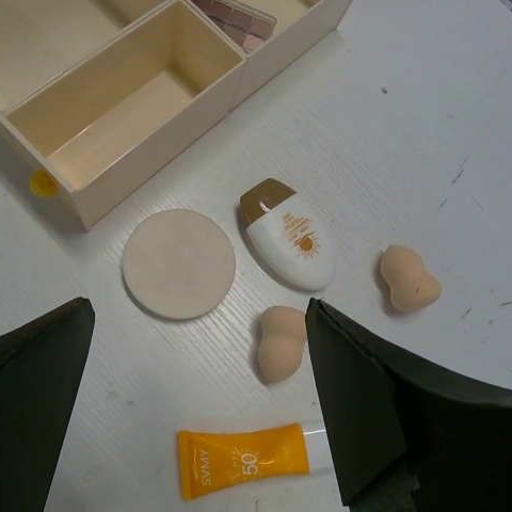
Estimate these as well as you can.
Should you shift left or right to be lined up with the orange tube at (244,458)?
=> Hmm, right.
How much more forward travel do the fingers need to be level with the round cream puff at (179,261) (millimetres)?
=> 125 millimetres ahead.
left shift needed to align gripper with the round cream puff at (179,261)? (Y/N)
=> Y.
